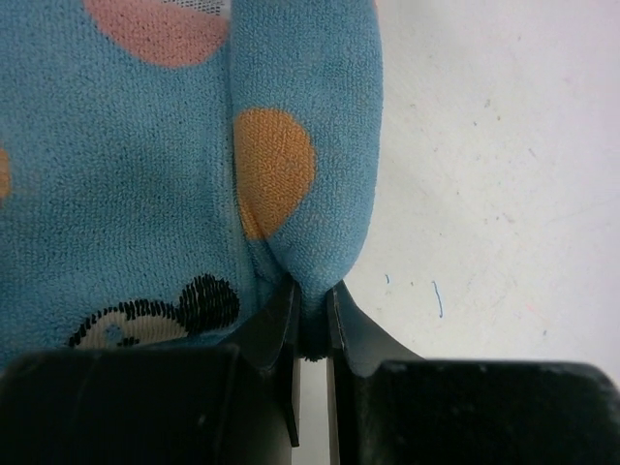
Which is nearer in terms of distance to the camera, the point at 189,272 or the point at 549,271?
the point at 189,272

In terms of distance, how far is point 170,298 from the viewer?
0.13 m

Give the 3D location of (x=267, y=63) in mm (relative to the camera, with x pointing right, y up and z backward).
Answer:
(-17, 61, -132)

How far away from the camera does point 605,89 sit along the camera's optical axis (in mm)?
352

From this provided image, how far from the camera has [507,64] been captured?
0.26 m

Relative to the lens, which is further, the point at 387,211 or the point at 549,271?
the point at 549,271

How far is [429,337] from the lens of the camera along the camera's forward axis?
0.23m

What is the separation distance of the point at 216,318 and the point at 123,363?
0.11 m

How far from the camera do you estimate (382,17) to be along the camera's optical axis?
200 mm

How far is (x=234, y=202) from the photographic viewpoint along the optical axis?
13.6 cm

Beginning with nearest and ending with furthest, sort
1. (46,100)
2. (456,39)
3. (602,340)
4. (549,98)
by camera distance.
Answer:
(46,100) < (456,39) < (549,98) < (602,340)

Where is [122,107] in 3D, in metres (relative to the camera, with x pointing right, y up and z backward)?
(-0.064, 0.043, -0.124)

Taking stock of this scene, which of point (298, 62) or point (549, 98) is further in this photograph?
point (549, 98)

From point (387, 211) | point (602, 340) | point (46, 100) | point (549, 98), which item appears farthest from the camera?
point (602, 340)

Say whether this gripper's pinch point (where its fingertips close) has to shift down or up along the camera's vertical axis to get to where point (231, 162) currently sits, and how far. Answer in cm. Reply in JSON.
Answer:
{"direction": "up", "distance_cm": 4.5}

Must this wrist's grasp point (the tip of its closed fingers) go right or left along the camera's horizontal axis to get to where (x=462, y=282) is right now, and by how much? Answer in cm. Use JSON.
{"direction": "right", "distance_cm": 9.4}

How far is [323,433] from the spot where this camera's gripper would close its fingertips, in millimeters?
87

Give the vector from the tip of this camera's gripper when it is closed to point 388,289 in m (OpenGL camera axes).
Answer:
(0.040, -0.010, -0.059)

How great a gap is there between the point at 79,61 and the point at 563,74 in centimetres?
34.3

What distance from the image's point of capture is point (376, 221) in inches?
7.93

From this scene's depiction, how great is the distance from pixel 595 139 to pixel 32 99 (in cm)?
41.1

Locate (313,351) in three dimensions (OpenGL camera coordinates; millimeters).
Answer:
(-1, -38, -128)

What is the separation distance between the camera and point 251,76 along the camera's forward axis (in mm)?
132

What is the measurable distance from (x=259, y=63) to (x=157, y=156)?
0.05m

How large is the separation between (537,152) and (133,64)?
11.04 inches

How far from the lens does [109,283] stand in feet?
0.40

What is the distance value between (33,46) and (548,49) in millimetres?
333
